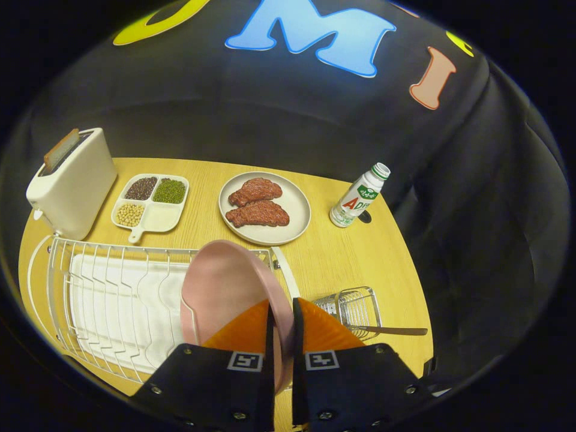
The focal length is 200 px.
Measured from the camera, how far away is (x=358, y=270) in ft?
1.30

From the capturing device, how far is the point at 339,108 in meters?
0.41

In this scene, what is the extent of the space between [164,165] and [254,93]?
311 millimetres

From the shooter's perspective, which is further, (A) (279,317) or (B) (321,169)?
(B) (321,169)

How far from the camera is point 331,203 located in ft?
1.71

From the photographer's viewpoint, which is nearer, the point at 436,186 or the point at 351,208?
the point at 351,208

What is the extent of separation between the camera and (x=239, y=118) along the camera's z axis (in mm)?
413

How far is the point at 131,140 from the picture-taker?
37.3cm

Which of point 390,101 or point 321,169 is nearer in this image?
point 390,101

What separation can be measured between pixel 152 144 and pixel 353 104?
54.3cm

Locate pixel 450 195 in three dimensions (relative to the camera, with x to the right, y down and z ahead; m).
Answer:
(0.643, -0.103, 0.578)

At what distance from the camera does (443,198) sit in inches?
23.97

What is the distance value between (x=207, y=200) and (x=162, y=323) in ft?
0.98

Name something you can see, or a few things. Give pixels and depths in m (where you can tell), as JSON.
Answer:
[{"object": "round wooden table", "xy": [351, 257], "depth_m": 0.415}, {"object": "small bottle", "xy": [359, 197], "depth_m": 0.387}, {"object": "pink plate", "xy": [224, 288]}, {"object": "white toaster", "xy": [74, 182]}, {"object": "wire basket", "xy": [354, 309]}, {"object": "white dish rack", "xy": [105, 299]}]

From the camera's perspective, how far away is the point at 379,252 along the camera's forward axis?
45.2 centimetres

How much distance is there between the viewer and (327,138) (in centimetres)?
48.7

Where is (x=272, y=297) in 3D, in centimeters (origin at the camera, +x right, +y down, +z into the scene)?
(-0.9, 5.7, 11.1)

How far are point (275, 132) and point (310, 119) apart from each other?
0.10 m
